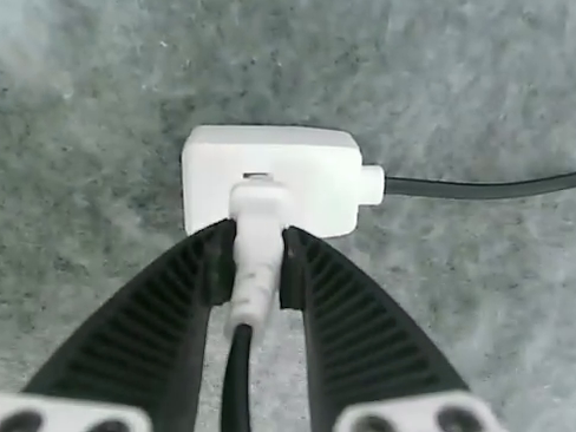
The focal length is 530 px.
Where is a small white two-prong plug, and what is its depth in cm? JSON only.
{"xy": [257, 227], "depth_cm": 13.0}
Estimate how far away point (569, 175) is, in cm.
16.9
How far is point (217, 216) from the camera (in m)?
0.144
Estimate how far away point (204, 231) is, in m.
0.123
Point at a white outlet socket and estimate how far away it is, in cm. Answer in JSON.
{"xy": [273, 182], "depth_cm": 14.0}
